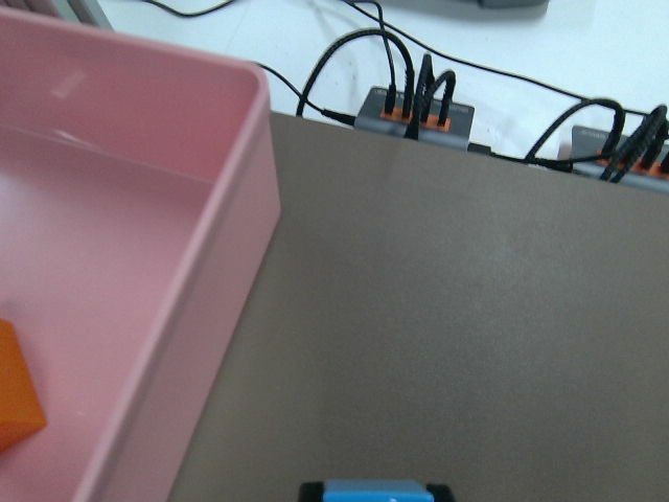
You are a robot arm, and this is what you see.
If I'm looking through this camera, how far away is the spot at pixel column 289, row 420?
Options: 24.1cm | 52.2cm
24.1cm

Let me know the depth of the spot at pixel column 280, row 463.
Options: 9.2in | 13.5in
9.2in

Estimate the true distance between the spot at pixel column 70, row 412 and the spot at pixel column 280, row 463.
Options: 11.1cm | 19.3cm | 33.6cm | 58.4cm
11.1cm

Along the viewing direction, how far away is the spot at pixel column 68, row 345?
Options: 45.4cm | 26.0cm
26.0cm

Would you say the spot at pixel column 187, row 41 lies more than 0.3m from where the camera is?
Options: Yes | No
Yes

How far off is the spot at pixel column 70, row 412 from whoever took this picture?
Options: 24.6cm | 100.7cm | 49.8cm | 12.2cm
24.6cm

